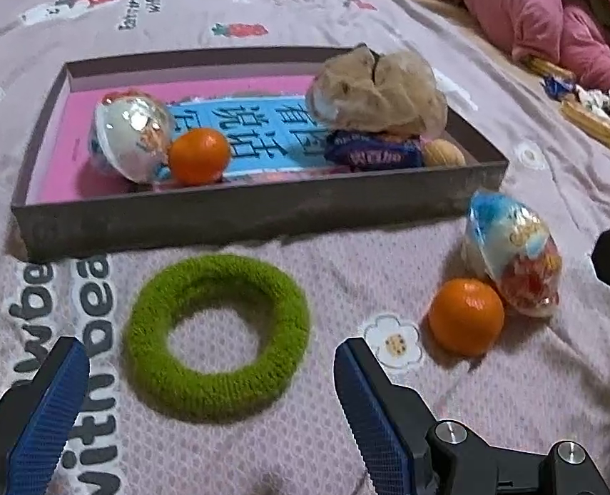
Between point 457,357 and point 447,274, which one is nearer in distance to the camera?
point 457,357

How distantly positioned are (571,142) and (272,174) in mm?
346

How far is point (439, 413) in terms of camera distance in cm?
18.3

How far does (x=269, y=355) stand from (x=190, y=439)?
4.5cm

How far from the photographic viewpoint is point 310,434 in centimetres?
16.6

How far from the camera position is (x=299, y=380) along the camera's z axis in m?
0.185

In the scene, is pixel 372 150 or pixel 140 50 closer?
pixel 372 150

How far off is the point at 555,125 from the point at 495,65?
0.510ft

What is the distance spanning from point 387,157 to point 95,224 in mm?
184

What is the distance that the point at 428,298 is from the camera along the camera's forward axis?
9.14 inches

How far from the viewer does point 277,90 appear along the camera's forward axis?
1.248ft

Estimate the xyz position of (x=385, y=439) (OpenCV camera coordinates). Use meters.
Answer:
(0.018, 0.038, 0.082)

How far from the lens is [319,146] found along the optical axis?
314 mm

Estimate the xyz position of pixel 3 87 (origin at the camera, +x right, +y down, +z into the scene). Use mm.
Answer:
(-275, -151, 321)

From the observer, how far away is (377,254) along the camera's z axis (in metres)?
0.243

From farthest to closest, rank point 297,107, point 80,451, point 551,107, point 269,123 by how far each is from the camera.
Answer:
point 551,107
point 297,107
point 269,123
point 80,451

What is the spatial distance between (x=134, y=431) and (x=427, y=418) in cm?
11.8

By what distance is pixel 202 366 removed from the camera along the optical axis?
0.180m

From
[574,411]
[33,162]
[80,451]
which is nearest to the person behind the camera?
[80,451]

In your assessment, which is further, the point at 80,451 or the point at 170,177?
the point at 170,177

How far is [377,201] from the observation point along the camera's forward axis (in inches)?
9.91

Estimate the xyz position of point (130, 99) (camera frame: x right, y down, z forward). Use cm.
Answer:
(-9.9, -8.7, 23.3)

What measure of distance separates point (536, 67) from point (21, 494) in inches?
31.26
